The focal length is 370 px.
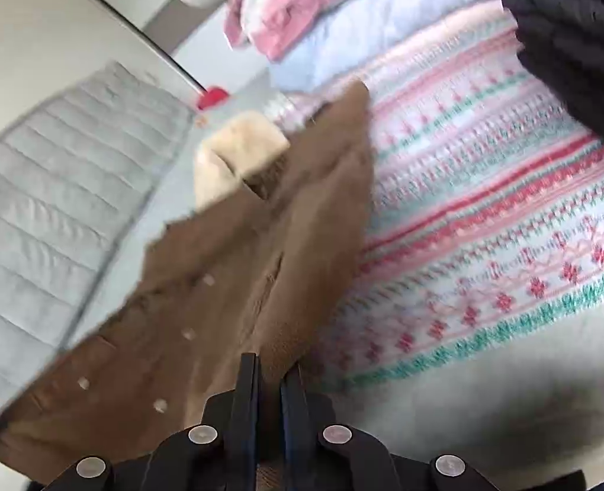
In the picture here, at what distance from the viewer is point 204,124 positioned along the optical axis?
1.586 meters

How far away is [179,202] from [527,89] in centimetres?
91.1

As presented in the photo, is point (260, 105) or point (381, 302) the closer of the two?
point (381, 302)

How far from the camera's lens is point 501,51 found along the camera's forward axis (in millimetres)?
404

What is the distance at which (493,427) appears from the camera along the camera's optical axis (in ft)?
0.608

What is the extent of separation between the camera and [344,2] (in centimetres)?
56.6

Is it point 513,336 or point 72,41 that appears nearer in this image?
point 513,336

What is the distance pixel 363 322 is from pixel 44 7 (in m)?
2.695

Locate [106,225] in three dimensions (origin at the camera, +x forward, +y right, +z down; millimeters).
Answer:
(1080, -650, -71)

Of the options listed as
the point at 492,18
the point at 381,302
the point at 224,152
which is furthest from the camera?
the point at 224,152

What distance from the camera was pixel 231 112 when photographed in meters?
1.316

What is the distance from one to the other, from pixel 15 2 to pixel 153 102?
4.610 ft

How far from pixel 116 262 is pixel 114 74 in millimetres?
1193

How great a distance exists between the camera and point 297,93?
746mm

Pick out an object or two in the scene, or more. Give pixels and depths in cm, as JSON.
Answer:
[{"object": "blanket", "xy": [507, 232], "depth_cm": 26.4}]

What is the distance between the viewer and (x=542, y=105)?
0.305m

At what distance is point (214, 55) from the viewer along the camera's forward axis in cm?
213.1

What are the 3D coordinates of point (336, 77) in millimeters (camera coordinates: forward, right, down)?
(685, 76, -344)
